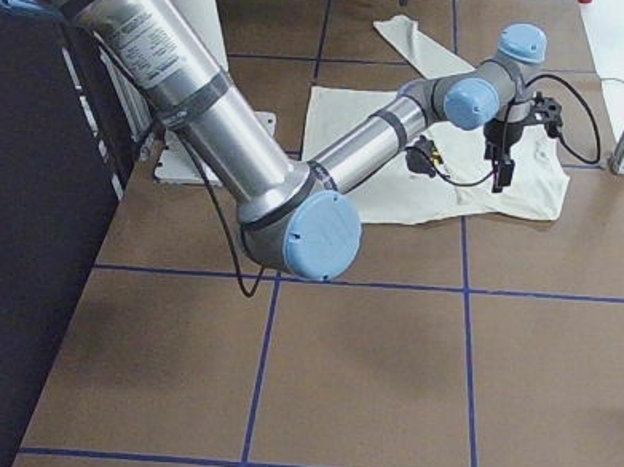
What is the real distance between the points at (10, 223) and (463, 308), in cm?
85.8
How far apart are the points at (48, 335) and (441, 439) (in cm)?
80.8
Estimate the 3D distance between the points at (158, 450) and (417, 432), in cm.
45.6
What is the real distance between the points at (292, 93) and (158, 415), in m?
0.97
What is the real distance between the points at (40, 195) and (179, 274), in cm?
29.9
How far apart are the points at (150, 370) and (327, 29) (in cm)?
120.9
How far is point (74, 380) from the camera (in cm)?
111.4
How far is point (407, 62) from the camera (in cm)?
170.2
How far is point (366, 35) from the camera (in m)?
1.78
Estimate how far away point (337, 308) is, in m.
1.20
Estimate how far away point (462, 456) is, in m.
1.03
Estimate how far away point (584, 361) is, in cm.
114.0
